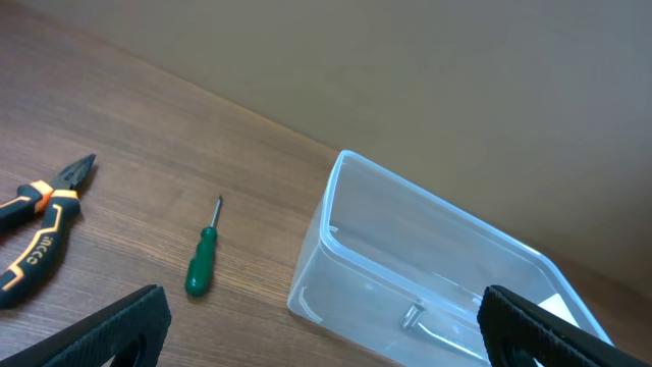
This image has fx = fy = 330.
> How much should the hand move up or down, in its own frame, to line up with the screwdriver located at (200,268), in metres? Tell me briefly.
The gripper should go 0.11 metres down.
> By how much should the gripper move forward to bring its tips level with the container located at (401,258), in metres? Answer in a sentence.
The gripper's remaining advance to be level with the container located at (401,258) is 0.29 metres.
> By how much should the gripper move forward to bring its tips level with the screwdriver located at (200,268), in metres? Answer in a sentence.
The gripper's remaining advance to be level with the screwdriver located at (200,268) is 0.14 metres.
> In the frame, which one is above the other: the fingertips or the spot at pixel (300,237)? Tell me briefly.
The spot at pixel (300,237) appears above the fingertips in the frame.
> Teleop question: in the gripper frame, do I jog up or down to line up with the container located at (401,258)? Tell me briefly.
Move the gripper down.
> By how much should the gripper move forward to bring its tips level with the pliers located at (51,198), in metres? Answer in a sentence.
The gripper's remaining advance to be level with the pliers located at (51,198) is 0.15 metres.
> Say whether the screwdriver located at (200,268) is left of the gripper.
Yep.
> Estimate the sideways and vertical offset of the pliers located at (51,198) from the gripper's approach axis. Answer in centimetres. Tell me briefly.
It's 22 centimetres to the left and 5 centimetres down.
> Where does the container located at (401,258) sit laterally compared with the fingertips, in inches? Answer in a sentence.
Laterally, the container located at (401,258) lies away from the gripper tips by 4 inches to the right.
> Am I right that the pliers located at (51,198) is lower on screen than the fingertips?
Nope.
